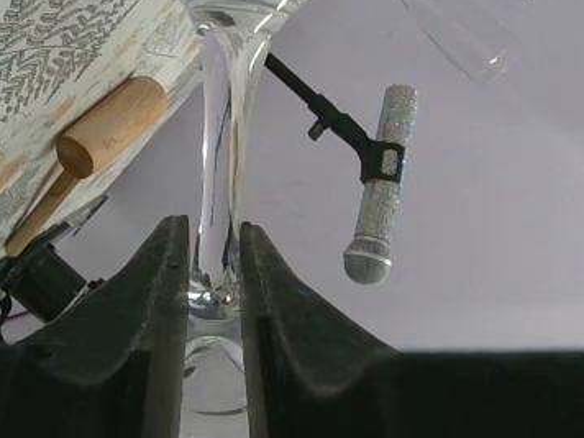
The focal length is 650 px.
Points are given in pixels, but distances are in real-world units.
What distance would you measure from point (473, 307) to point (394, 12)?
0.452 metres

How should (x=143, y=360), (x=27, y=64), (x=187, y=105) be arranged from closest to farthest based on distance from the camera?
(x=143, y=360)
(x=27, y=64)
(x=187, y=105)

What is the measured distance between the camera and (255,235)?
0.422 feet

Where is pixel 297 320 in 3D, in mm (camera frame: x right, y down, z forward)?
(1, 13, 88)

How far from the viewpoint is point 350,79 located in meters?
0.937

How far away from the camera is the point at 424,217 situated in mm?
986

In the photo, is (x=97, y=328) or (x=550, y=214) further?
(x=550, y=214)

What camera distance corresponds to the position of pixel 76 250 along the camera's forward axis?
0.944 metres

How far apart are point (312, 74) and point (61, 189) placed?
60.6 cm

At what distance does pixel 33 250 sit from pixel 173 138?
1.163ft

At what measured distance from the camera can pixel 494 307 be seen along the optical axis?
1.012 meters

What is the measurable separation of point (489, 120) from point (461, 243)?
186 millimetres

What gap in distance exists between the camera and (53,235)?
680 millimetres

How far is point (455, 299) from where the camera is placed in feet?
3.302

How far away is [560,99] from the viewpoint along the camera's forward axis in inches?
38.52

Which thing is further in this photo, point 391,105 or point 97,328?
point 391,105

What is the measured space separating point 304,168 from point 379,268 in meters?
0.294

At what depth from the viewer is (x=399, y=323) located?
100.5cm

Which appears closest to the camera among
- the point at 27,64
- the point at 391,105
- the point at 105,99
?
the point at 27,64

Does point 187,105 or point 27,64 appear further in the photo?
point 187,105

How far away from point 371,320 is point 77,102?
77.4 cm

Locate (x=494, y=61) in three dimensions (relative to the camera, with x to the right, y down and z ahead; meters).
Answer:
(0.179, -0.140, 0.580)

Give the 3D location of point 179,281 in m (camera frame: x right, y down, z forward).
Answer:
(-0.019, 0.010, 0.106)
